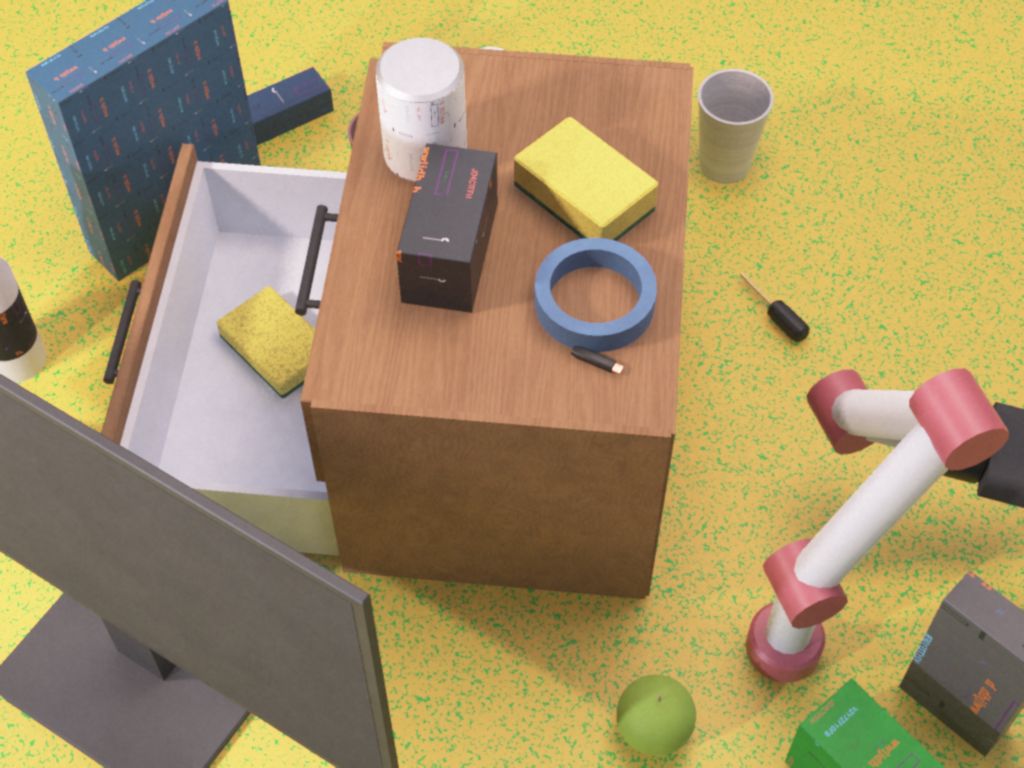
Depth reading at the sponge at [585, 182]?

1.37 metres.

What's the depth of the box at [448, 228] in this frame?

1.30 metres.

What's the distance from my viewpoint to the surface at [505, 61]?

1.50 metres.

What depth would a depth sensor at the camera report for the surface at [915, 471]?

1.23 metres.

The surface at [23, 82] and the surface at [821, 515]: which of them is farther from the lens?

The surface at [23, 82].

